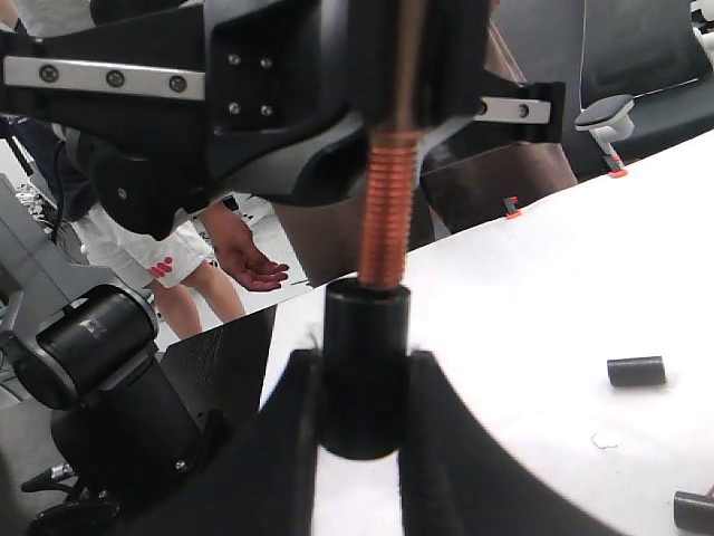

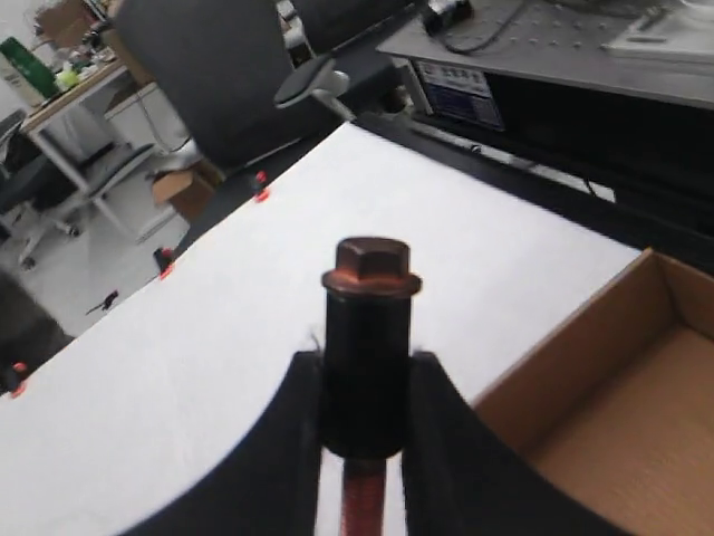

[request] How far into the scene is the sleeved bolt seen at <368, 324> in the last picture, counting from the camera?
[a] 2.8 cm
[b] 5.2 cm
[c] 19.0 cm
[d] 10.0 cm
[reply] [d] 10.0 cm
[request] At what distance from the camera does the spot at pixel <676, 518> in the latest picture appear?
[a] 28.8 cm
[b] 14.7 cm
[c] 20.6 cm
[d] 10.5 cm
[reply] [c] 20.6 cm
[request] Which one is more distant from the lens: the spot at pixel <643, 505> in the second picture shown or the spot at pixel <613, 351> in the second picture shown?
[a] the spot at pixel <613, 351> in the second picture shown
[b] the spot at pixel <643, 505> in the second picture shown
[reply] [a] the spot at pixel <613, 351> in the second picture shown
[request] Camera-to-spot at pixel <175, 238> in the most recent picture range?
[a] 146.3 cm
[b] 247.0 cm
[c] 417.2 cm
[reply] [b] 247.0 cm
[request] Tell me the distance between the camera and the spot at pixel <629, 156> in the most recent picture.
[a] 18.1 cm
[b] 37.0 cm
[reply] [b] 37.0 cm
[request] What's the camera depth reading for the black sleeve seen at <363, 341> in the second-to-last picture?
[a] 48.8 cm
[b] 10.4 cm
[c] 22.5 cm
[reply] [b] 10.4 cm
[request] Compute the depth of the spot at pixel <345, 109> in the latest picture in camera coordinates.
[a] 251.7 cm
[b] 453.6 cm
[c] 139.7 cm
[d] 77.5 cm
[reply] [c] 139.7 cm
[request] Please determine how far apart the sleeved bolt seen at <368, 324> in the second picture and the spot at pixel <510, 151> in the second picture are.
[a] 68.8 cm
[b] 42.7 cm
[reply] [b] 42.7 cm
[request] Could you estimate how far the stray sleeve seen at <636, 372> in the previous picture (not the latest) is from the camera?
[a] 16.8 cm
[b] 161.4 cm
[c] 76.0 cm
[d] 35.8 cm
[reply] [d] 35.8 cm
